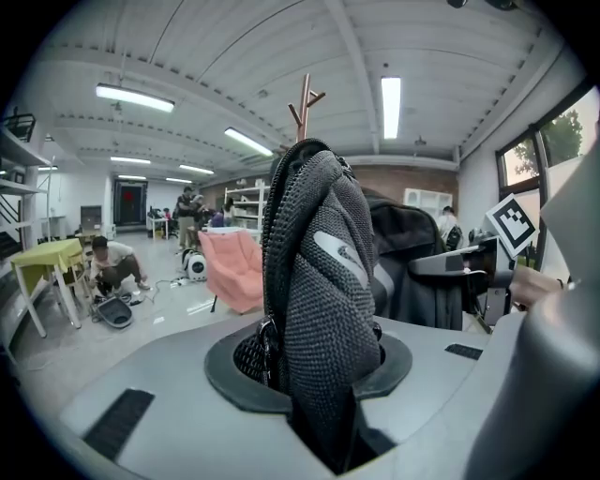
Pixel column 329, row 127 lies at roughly two hundred thirty-six centimetres from the camera.
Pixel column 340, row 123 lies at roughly two hundred sixteen centimetres from the camera.
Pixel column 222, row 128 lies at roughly two hundred thirty-seven centimetres from the camera.
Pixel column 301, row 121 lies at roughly forty-five centimetres from the camera.
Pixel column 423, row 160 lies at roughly two hundred ten centimetres from the camera.
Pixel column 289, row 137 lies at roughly two hundred eighty-three centimetres from the camera.
